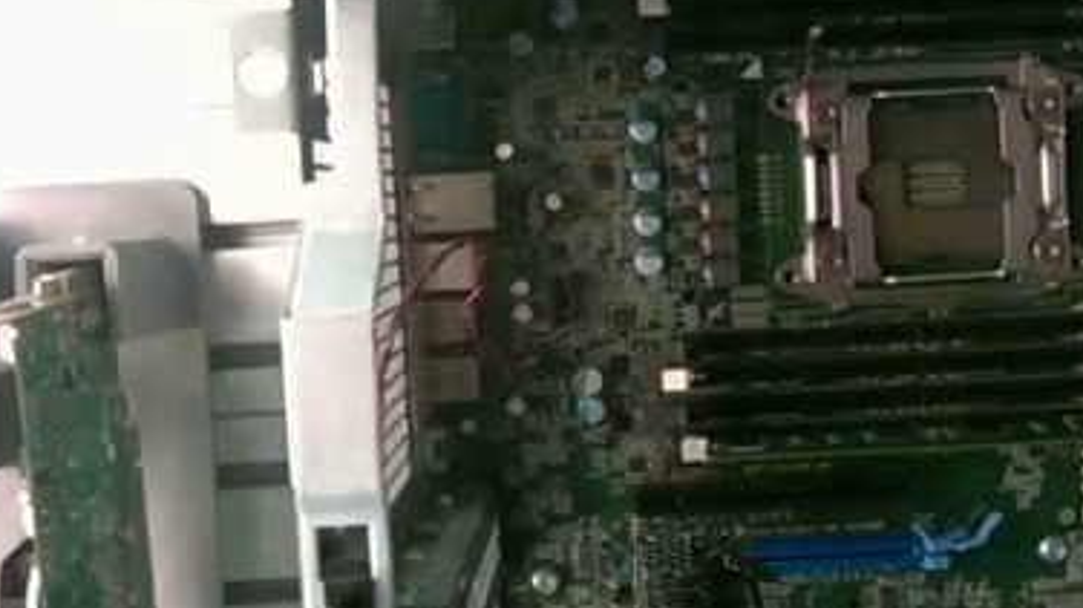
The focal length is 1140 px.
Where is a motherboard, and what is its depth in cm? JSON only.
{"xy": [888, 255], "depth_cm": 35.9}
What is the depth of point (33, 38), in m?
0.37
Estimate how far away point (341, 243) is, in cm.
21.8
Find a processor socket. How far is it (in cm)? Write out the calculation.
Location: (931, 162)
Opposite edges: (806, 184), (1065, 180)
Apparent size = sqrt((1065 - 806)^2 + (184 - 180)^2) = 259 px
Real size: about 8.3 cm
Depth = focal length * real size / apparent size = 1140 * 8.3 / 259 = 36.5 cm
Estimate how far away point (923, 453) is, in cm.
36.3
